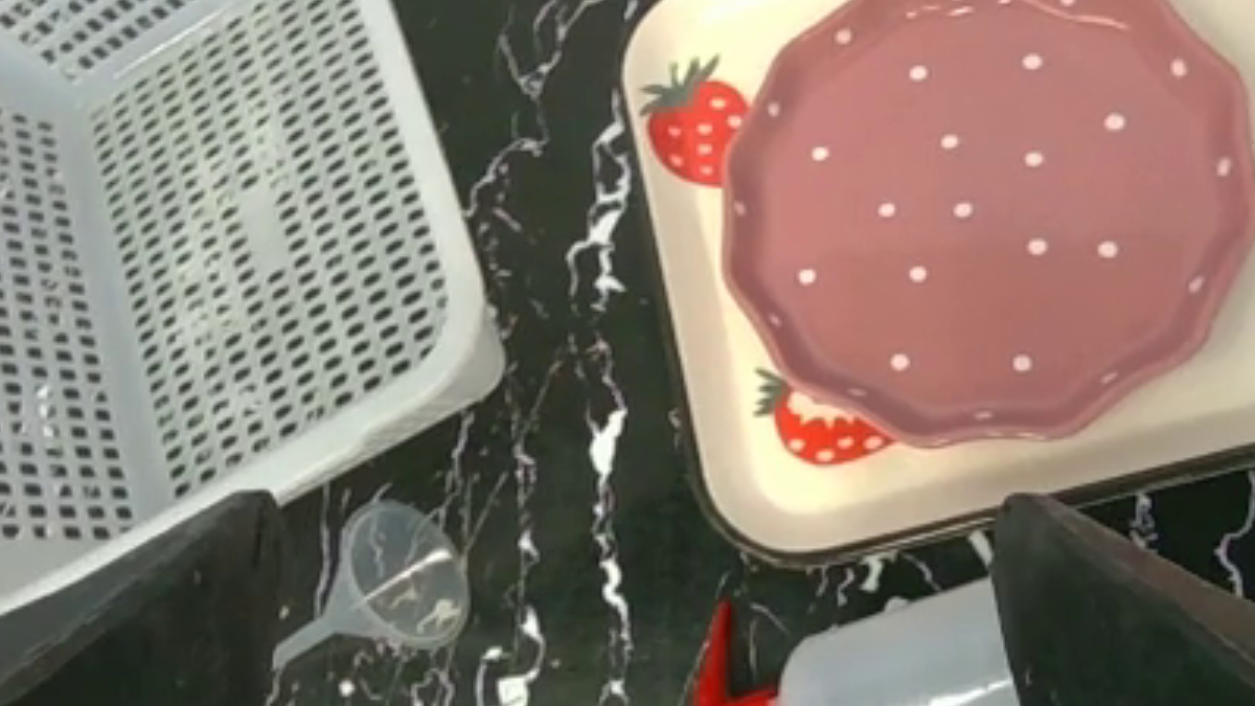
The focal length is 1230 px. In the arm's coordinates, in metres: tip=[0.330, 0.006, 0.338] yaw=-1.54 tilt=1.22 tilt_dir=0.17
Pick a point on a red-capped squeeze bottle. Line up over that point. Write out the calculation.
Red-capped squeeze bottle: at (898, 704)
Spot straight below the gripper: (947, 672)
Offset right in the image ≈ -0.016 m
Offset up in the image ≈ -0.010 m
Image right, in the arm's axes = (cos(yaw), sin(yaw)) = (cos(-1.54), sin(-1.54)) = (0.031, -1.000)
Image up, in the arm's axes = (-sin(yaw), cos(yaw)) = (1.000, 0.031)
Move = offset right · image right + offset up · image up = -0.016 · (0.031, -1.000) + (-0.010) · (1.000, 0.031) = (-0.010, 0.016) m
New position = tip + move = (0.330, 0.006) + (-0.010, 0.016) = (0.320, 0.022) m
Distance to move = √((-0.010)² + 0.016²) = 0.019 m
Lined up to begin with (within 0.02 m)? 0.019 < 0.02, so yes
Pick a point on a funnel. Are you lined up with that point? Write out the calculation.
Funnel: at (403, 588)
Spot straight below the gripper: (947, 672)
Offset right in the image ≈ -0.217 m
Offset up in the image ≈ 0.042 m
Image right, in the arm's axes = (cos(yaw), sin(yaw)) = (cos(-1.54), sin(-1.54)) = (0.031, -1.000)
Image up, in the arm's axes = (-sin(yaw), cos(yaw)) = (1.000, 0.031)
Move = offset right · image right + offset up · image up = -0.217 · (0.031, -1.000) + 0.042 · (1.000, 0.031) = (0.035, 0.218) m
New position = tip + move = (0.330, 0.006) + (0.035, 0.218) = (0.365, 0.224) m
Distance to move = √(0.035² + 0.218²) = 0.221 m
Lined up (within 0.02 m)? 0.221 ≥ 0.02, so no
